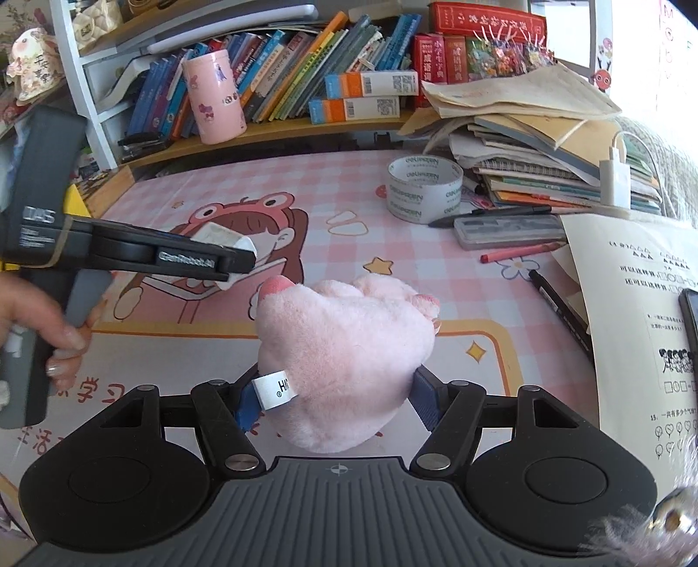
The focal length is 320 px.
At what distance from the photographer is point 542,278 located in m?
0.230

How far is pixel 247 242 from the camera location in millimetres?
221

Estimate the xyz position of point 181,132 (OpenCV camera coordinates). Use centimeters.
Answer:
(-31.9, -32.4, 56.0)

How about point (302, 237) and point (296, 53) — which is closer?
point (302, 237)

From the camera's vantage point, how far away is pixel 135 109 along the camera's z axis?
524 mm

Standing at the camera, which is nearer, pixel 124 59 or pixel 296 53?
pixel 296 53

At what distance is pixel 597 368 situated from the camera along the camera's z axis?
142mm

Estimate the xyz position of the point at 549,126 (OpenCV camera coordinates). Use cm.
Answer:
(22.4, -17.2, 25.8)

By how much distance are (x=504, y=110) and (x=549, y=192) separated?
10.1 centimetres

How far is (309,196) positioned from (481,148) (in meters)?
0.208

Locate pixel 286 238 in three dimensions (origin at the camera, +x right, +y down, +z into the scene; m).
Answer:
(-0.051, -0.052, 0.324)

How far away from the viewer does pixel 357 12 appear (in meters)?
0.408

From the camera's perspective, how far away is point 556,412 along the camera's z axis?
67mm

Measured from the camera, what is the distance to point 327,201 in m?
0.369

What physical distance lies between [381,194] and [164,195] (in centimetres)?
35.0

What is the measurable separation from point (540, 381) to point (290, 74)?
0.569m

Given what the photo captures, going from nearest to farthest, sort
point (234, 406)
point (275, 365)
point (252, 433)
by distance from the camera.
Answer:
point (234, 406)
point (275, 365)
point (252, 433)

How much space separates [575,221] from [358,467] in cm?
26.2

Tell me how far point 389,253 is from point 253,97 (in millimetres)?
440

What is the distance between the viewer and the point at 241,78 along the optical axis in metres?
0.476

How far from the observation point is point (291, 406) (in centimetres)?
11.0

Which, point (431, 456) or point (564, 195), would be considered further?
point (564, 195)

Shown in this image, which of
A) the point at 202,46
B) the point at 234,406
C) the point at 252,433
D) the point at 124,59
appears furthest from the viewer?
the point at 124,59
